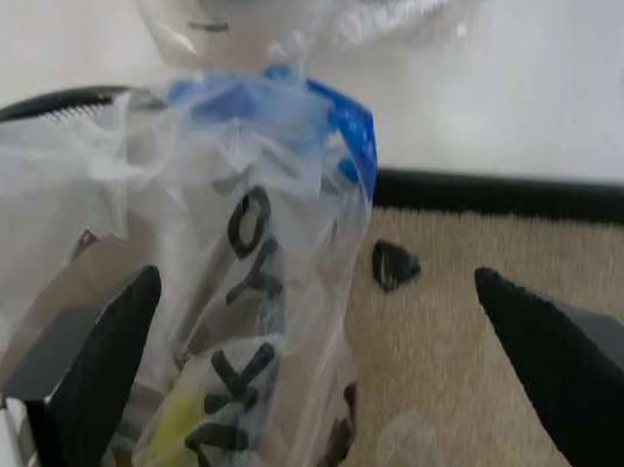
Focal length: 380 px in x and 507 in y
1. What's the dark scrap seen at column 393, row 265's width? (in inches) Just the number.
2.1
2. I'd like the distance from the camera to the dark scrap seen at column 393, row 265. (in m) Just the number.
0.467
